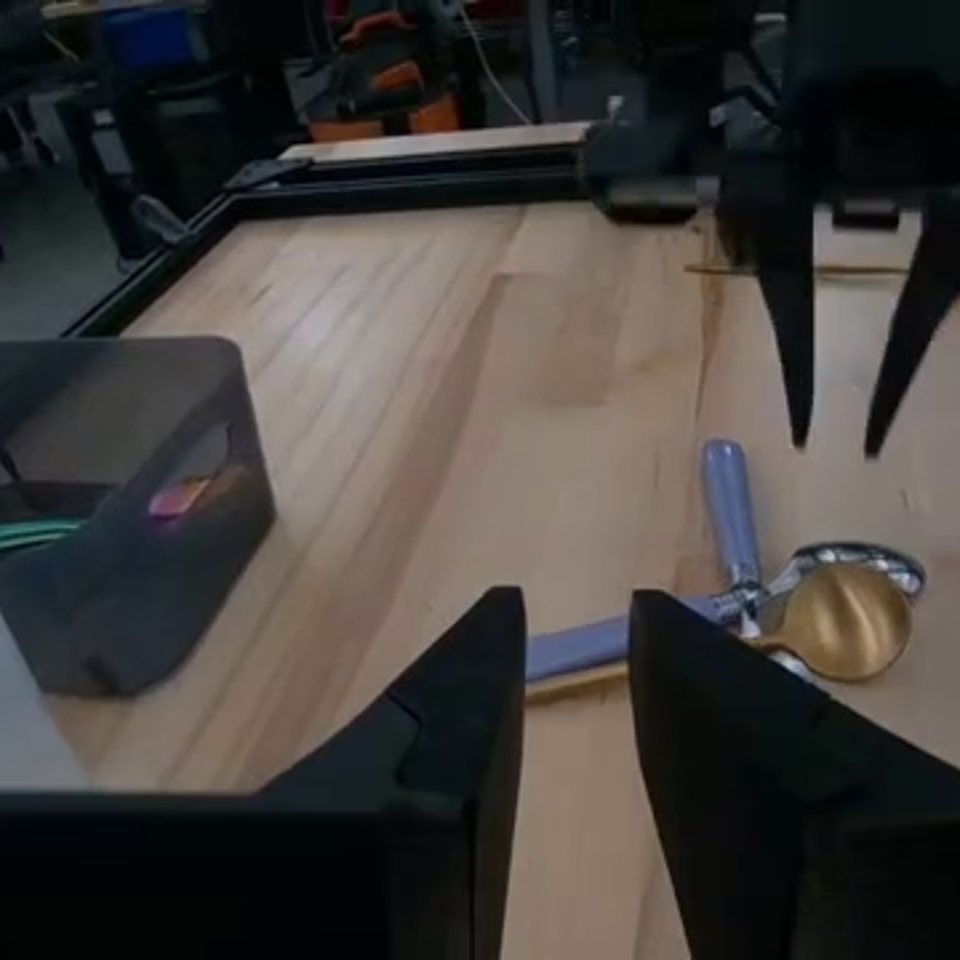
Prompt: aligned with the lilac handle at (x=577, y=649) within 4.6 cm?
Response: no

Prompt: What forward distance along the gripper's pointing direction separates the fingertips from the lilac handle at (x=577, y=649)?
Response: approximately 17.7 cm

